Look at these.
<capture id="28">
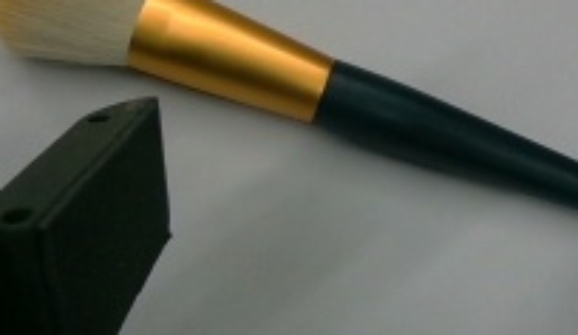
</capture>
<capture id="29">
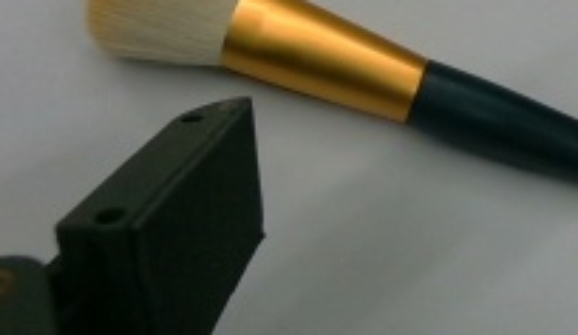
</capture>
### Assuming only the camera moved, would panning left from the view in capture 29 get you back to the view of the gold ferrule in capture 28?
no

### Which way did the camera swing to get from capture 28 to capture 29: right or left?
left

